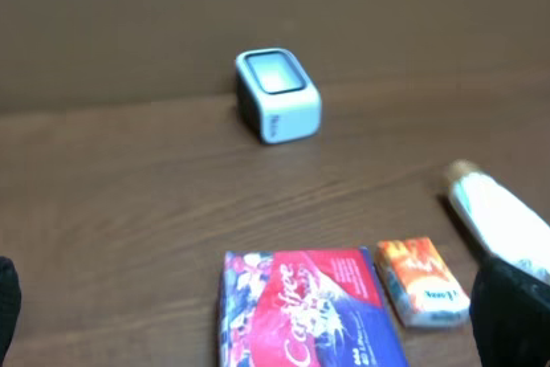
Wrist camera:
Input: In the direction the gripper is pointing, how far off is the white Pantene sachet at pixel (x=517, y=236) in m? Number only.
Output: 0.235
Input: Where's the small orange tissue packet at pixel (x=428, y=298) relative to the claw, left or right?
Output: right
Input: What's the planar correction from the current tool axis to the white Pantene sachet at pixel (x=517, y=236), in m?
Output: right by 0.254; down by 0.185
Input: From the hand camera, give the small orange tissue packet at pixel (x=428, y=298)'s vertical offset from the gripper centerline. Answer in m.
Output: down by 0.203
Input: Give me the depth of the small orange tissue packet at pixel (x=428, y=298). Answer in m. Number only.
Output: 0.346
